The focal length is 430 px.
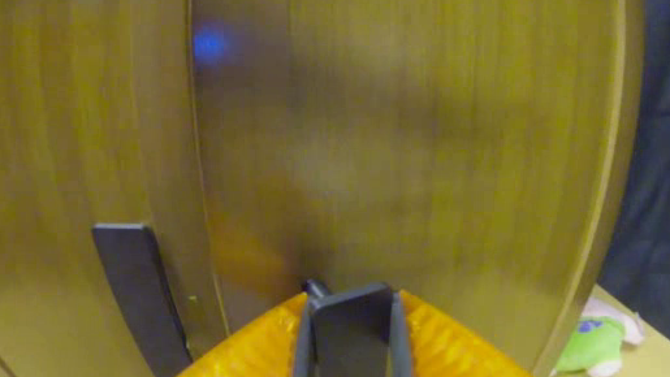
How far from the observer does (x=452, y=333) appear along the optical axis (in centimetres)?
12.1

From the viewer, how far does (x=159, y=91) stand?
17.0cm

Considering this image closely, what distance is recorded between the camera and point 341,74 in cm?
15.3

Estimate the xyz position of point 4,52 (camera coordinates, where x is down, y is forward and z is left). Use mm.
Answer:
(-66, 146, 164)

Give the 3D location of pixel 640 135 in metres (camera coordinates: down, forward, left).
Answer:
(-0.103, 0.728, -0.668)

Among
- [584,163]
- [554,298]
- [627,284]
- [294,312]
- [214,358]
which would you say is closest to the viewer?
[214,358]

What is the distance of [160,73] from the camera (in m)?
0.167

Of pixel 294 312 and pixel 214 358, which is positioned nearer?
pixel 214 358

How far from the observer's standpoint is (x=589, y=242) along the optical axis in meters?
0.257

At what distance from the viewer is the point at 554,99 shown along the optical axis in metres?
0.195

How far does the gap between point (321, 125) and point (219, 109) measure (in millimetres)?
40

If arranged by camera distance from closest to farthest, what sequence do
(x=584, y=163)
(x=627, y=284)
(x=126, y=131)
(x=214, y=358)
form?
(x=214, y=358)
(x=126, y=131)
(x=584, y=163)
(x=627, y=284)

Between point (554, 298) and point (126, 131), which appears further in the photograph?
point (554, 298)

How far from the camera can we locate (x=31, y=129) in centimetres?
16.5

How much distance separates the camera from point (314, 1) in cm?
13.6

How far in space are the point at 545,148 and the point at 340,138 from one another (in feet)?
0.399

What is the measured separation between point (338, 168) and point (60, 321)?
0.219 m

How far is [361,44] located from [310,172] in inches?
2.36

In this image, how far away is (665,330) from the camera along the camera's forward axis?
2.730ft

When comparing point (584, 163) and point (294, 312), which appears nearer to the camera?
point (294, 312)

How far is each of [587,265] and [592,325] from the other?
0.281 meters

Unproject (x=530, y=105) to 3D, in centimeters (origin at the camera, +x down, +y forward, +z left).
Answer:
(-4.5, 19.1, -10.0)

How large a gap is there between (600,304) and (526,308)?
1.187 ft
